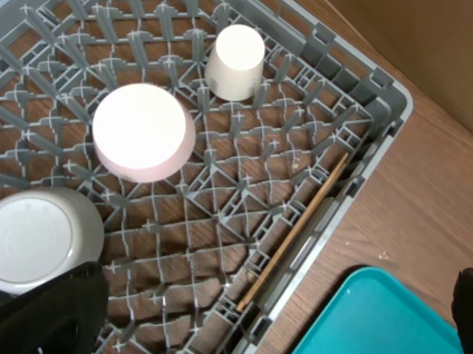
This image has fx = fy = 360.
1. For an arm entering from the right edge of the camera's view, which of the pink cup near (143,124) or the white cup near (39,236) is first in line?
the pink cup
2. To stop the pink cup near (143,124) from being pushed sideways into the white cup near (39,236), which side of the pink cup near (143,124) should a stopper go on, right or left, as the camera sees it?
left
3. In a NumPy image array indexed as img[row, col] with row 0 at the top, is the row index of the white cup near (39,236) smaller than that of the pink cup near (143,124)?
no
